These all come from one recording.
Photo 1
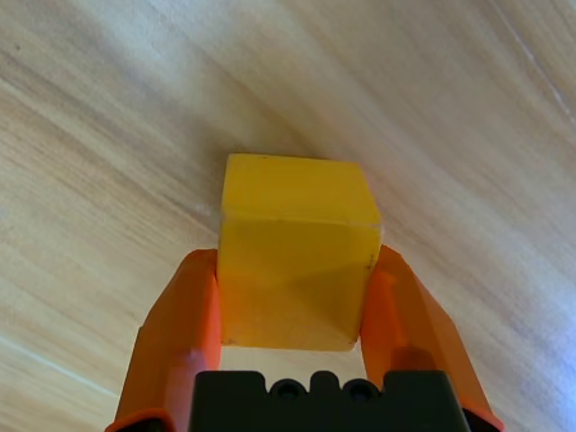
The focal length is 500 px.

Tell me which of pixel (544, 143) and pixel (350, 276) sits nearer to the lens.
pixel (350, 276)
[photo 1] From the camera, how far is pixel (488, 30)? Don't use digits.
fourteen centimetres
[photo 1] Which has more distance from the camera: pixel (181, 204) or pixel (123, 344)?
pixel (123, 344)
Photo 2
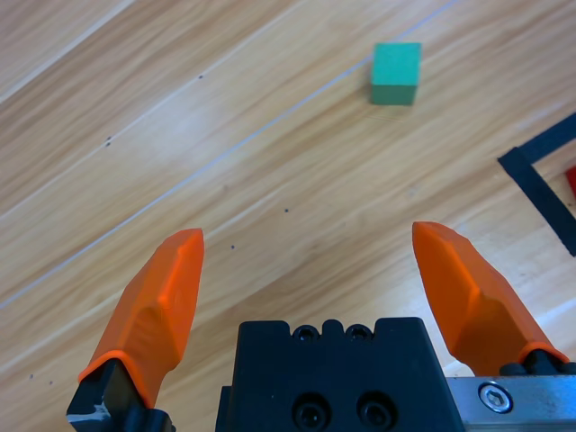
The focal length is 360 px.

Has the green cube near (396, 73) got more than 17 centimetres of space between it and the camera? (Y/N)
Y
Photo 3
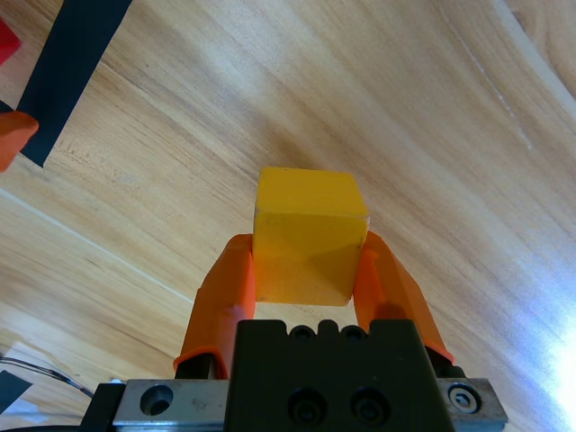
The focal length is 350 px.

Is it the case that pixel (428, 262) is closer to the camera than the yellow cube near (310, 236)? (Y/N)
N
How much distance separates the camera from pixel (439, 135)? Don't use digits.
sixteen centimetres
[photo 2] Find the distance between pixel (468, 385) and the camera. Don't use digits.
seven centimetres
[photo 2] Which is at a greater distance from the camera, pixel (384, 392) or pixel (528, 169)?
pixel (528, 169)
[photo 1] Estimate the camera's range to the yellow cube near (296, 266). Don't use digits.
twelve centimetres
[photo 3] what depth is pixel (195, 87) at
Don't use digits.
fifteen centimetres
